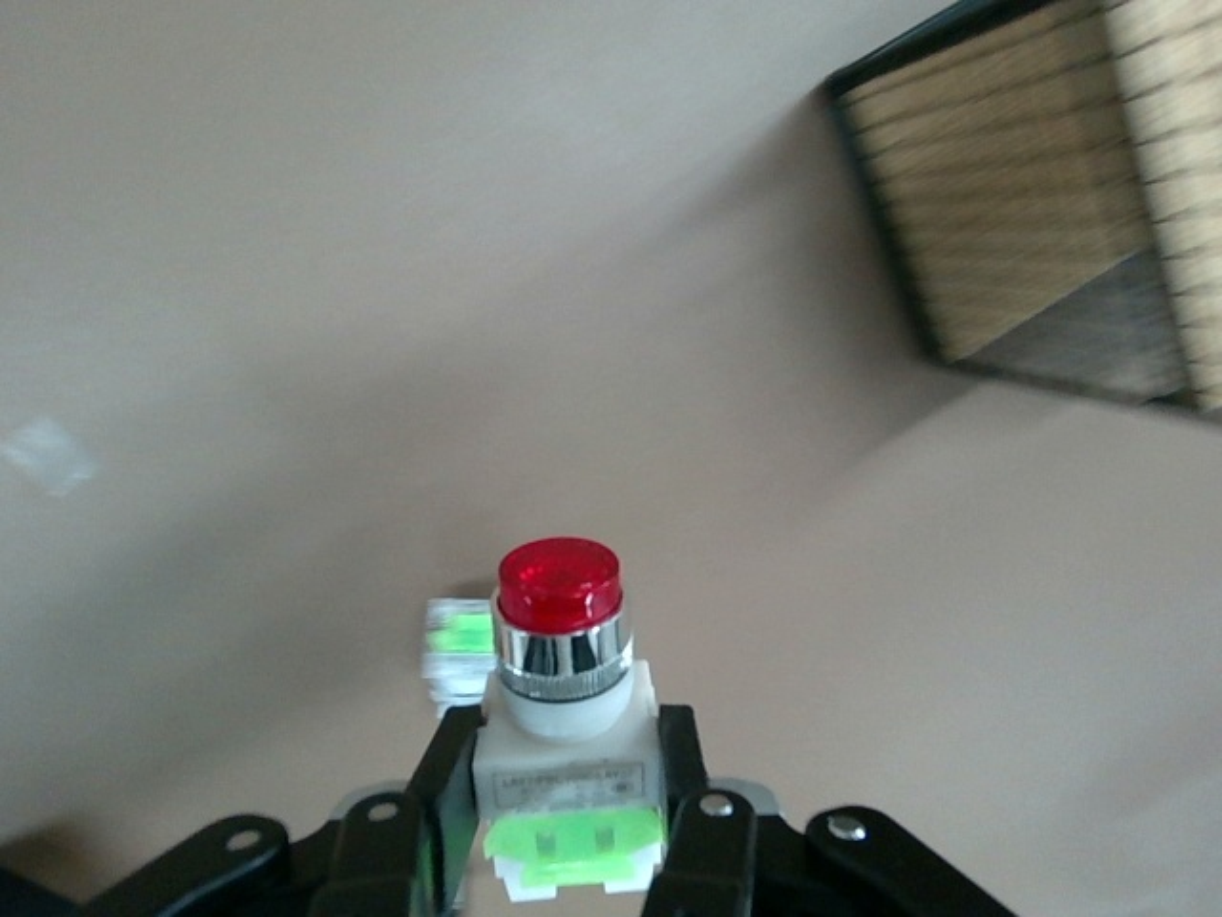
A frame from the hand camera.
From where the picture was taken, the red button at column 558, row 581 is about 13.5 cm away.
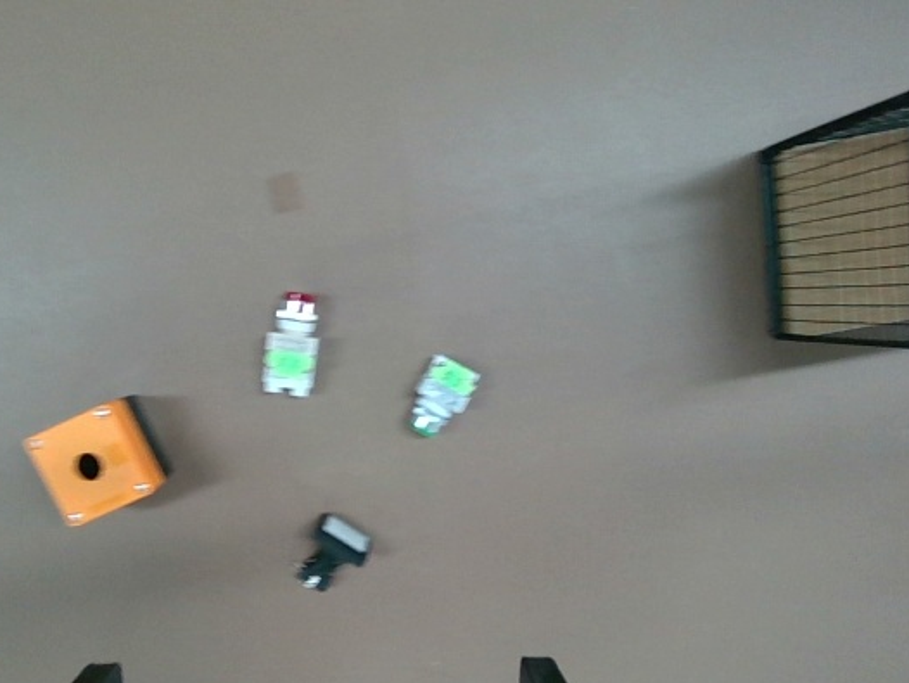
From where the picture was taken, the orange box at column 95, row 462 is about 51.8 cm away.
